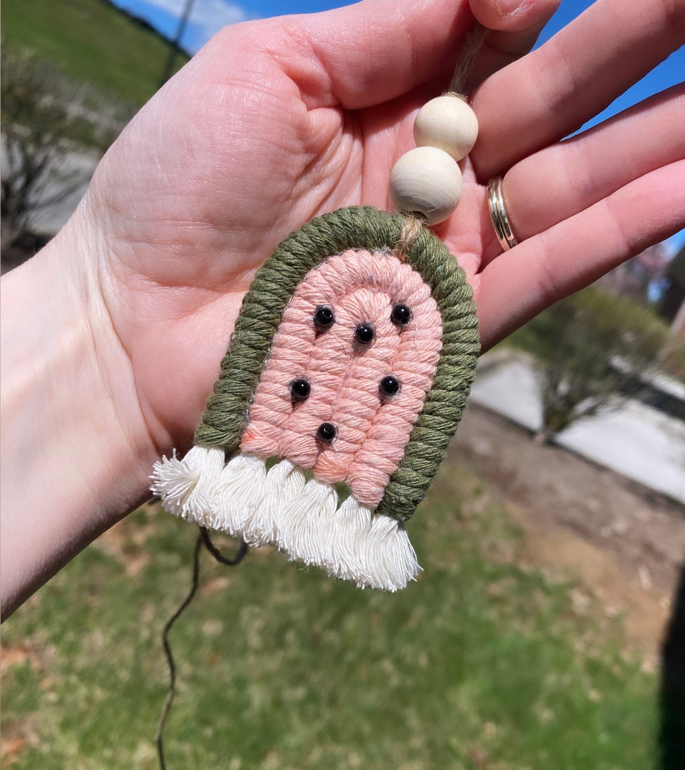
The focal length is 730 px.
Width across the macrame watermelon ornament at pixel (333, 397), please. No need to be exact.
about 0.05 meters

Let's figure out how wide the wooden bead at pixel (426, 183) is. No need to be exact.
about 0.02 meters

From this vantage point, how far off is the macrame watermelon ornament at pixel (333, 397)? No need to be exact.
about 0.17 meters

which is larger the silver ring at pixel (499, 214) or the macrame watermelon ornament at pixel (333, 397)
the macrame watermelon ornament

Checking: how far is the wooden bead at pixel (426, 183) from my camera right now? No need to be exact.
about 0.17 meters

